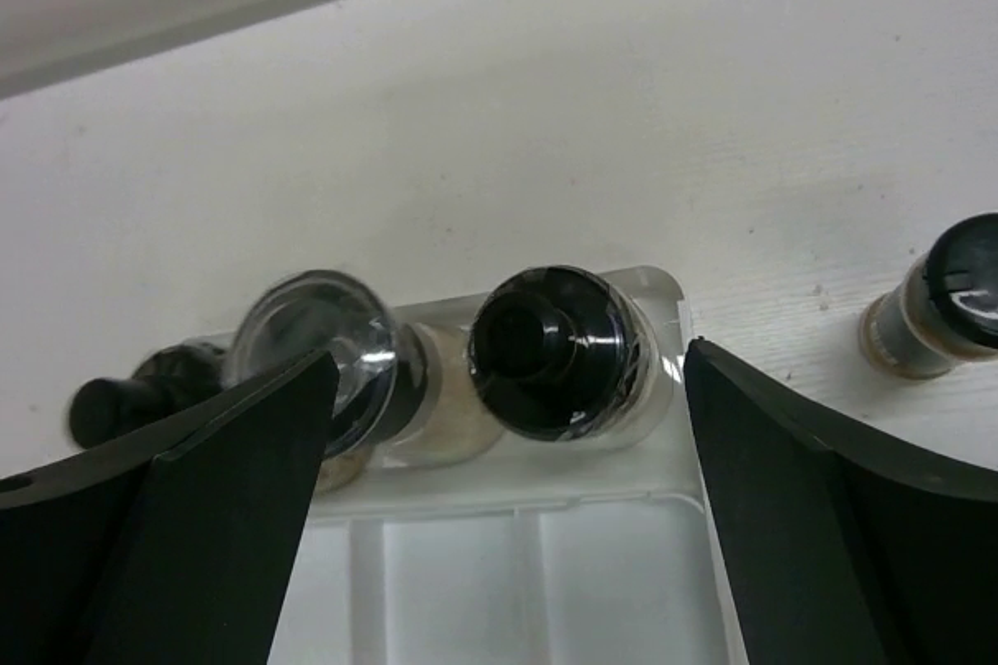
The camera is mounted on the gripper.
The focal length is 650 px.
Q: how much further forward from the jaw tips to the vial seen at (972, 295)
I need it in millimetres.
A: Roughly 33 mm.
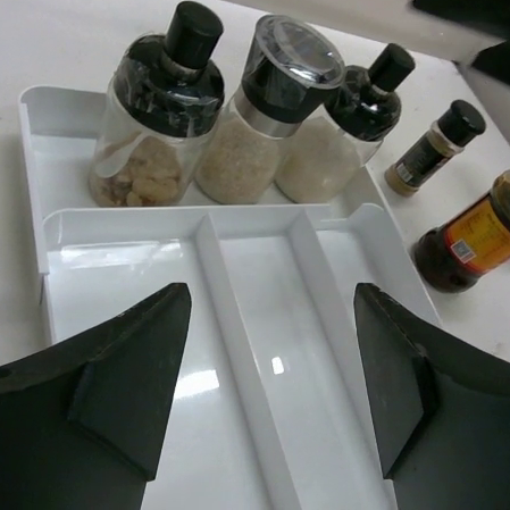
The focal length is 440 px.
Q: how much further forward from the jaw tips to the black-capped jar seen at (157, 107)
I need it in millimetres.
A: Roughly 117 mm.
